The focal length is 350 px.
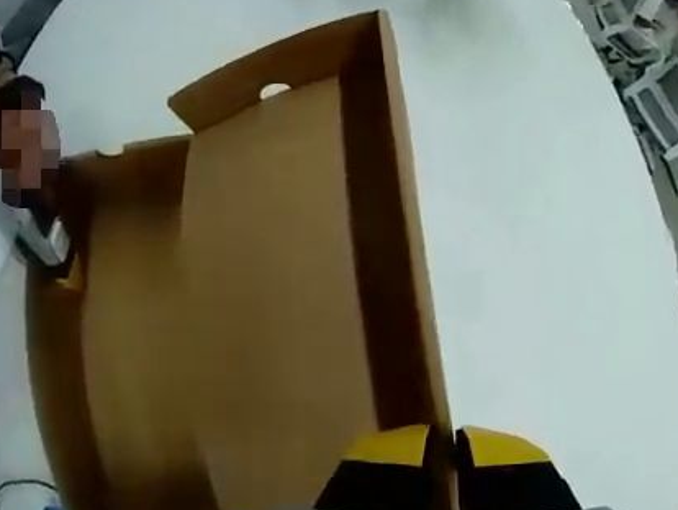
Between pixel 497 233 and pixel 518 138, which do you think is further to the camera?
pixel 518 138

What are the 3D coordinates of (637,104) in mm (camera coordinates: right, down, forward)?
(1615, -930, 1282)

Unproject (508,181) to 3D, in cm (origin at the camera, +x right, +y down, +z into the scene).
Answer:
(20.4, -9.4, 38.2)

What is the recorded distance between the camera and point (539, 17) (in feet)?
1.74

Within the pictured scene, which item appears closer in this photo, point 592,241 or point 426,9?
point 592,241

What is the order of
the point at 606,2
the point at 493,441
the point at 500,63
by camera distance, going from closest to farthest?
the point at 493,441, the point at 500,63, the point at 606,2

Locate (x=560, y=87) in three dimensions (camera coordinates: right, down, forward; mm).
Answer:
(366, -308, 465)

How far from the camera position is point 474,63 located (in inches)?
16.90

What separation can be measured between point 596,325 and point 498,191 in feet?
0.74

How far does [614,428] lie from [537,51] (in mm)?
657

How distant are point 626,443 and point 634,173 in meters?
0.49

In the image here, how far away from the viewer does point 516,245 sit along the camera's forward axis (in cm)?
36.0

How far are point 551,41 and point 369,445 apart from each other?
759 millimetres

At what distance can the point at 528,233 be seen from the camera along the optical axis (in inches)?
14.45

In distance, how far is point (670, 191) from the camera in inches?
67.03

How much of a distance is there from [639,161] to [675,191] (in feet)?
7.85

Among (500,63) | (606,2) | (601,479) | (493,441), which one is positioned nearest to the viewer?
(493,441)

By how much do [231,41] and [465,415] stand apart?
511 mm

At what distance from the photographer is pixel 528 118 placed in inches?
16.55

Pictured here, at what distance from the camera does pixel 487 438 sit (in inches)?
3.48

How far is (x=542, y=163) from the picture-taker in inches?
15.87

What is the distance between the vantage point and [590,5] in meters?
1.60

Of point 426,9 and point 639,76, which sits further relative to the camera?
point 639,76
